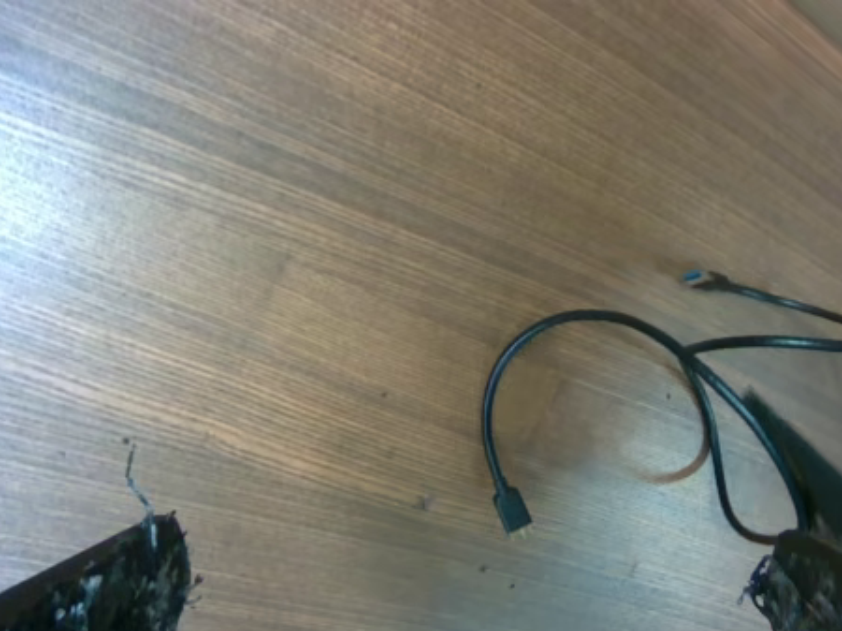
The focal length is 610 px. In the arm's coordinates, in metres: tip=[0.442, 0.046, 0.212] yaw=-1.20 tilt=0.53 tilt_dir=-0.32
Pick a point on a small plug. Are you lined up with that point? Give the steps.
Small plug: pixel (508, 498)
Going straight down, the gripper lands at: (327, 380)
Error right in the image ≈ 0.101 m
Error up in the image ≈ -0.072 m
Image right, in the arm's axes = (cos(yaw), sin(yaw)) = (cos(-1.20), sin(-1.20)) = (0.362, -0.932)
Image up, in the arm's axes = (-sin(yaw), cos(yaw)) = (0.932, 0.362)
Move = error right · image right + error up · image up = 0.101 · (0.362, -0.932) + (-0.072) · (0.932, 0.362) = (-0.031, -0.120) m
Target = tip + move = (0.442, 0.046) + (-0.031, -0.120) = (0.411, -0.074) m
Distance to move = √((-0.031)² + (-0.120)²) = 0.124 m
Lined up (within 0.02 m)? 0.124 ≥ 0.02, so no
